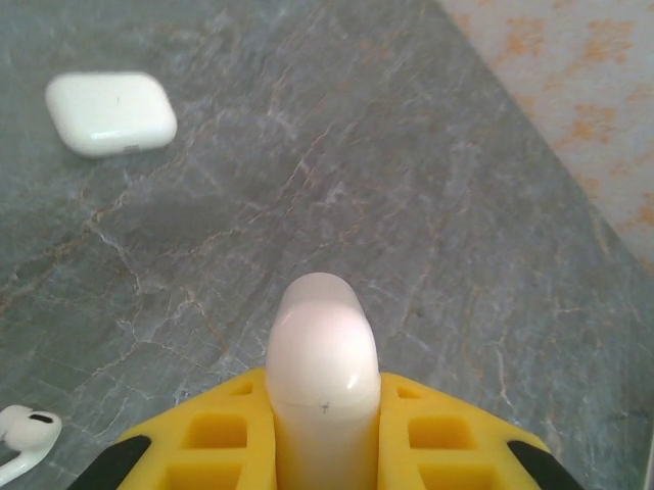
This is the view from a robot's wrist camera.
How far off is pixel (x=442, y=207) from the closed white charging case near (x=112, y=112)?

Approx. 0.254 metres.

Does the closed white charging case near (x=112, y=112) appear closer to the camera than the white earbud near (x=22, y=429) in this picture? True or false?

False.

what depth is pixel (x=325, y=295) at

Approx. 0.084 metres.

